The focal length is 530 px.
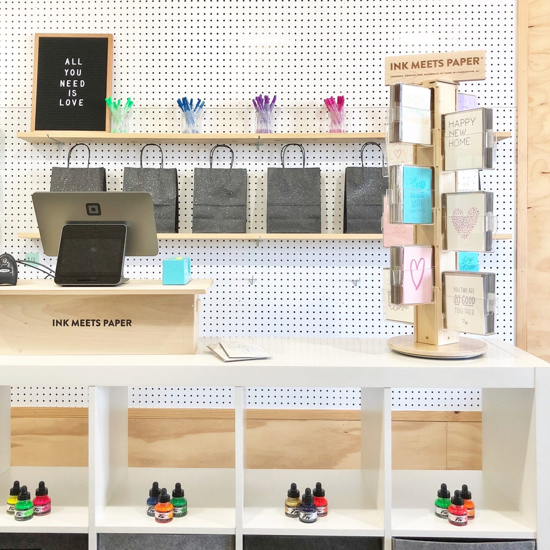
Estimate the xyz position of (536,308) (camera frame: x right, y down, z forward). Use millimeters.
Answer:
(1265, 160, 2545)

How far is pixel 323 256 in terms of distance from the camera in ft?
8.48

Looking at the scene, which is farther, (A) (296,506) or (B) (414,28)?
(B) (414,28)

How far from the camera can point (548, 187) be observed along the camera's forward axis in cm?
252

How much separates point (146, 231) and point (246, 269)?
0.98m

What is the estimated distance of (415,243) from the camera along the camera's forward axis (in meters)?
1.59

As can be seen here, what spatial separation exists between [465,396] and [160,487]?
157 cm

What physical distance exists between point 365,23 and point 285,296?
54.6 inches

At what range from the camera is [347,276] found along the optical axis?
258 centimetres

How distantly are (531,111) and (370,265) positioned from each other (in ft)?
3.48

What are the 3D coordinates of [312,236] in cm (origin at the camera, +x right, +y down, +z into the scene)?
(17, -18, 239)

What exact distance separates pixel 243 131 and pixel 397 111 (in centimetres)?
126

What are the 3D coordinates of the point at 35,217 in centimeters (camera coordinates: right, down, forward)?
(-119, -29, 261)

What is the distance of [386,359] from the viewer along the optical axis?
1479mm

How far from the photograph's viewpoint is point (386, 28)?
2.55 m

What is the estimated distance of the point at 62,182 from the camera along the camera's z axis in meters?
2.47

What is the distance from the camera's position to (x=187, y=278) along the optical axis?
163cm

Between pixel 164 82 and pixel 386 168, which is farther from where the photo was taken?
pixel 164 82

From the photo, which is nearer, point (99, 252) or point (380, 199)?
point (99, 252)

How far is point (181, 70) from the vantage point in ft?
8.46

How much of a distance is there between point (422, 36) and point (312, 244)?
114cm
